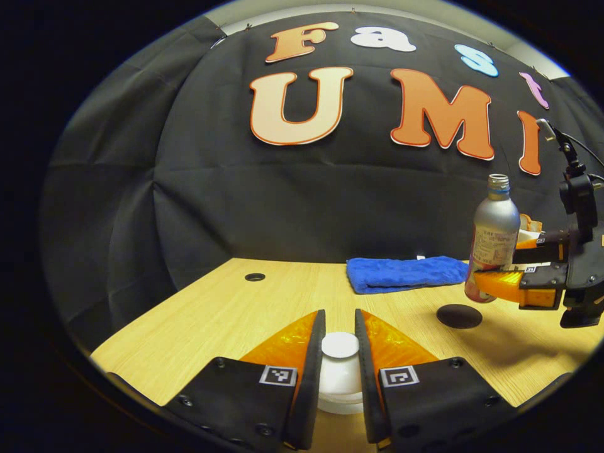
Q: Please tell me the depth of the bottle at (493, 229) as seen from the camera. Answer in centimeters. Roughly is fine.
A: 15 centimeters.
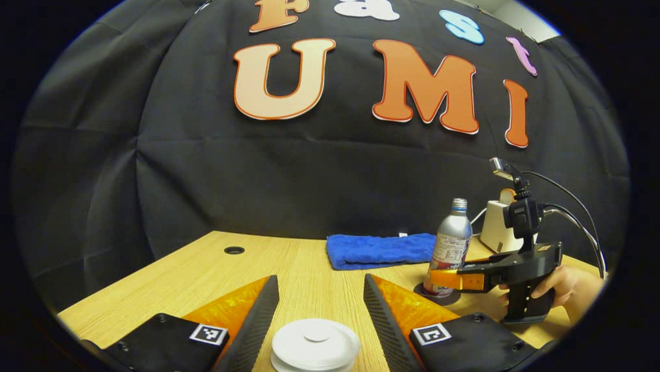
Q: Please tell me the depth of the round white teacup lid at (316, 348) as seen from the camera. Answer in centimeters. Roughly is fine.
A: 13 centimeters.
